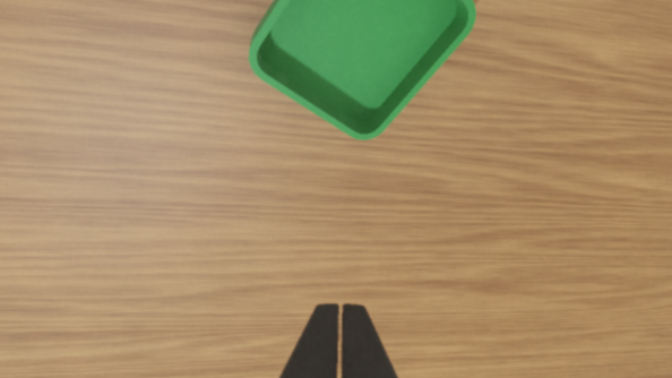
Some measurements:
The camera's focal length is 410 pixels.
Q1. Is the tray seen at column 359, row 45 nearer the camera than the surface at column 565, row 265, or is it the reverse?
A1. tray seen at column 359, row 45

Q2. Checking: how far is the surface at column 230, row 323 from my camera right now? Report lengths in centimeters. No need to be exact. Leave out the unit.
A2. 35

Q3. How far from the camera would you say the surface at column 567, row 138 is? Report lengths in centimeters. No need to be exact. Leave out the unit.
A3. 28

